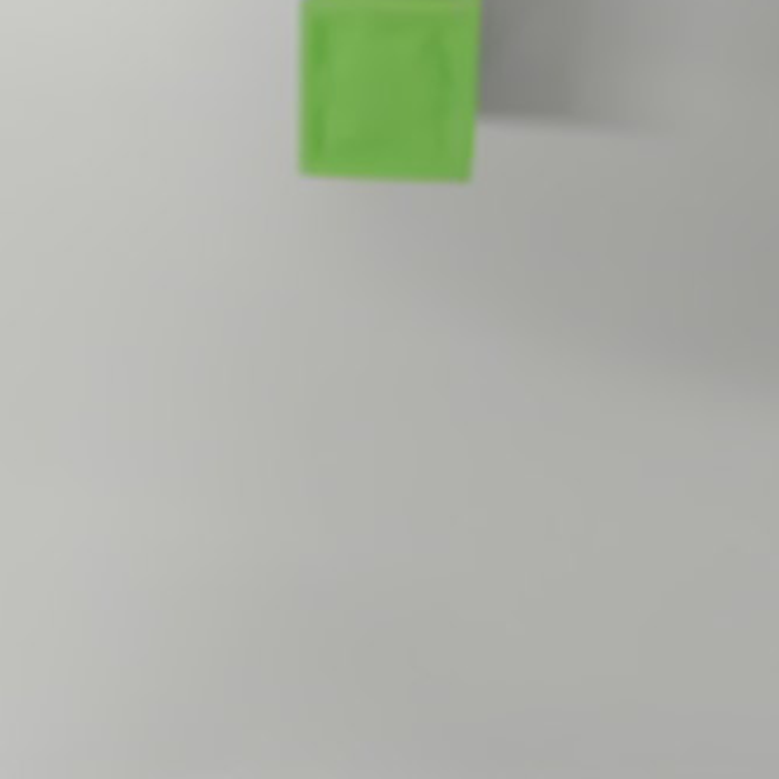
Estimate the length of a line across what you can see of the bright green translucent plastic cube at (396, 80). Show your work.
Physical span ~ 5.2 cm
Endpoints: (303, 78), (477, 82)
Apparent span = sqrt((477 - 303)**2 + (82 - 78)**2) = 174 px
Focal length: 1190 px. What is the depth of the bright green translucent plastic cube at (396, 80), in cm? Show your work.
Depth = focal length * physical span / apparent span = 1190 * 5.2 / 174 = 35.6 cm
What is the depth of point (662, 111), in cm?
46.7
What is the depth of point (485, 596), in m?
0.53
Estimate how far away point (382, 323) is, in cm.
49.3
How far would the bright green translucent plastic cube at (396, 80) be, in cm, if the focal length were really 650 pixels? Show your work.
Depth = focal length * physical span / apparent span = 650 * 5.2 / 174 = 19.4 cm
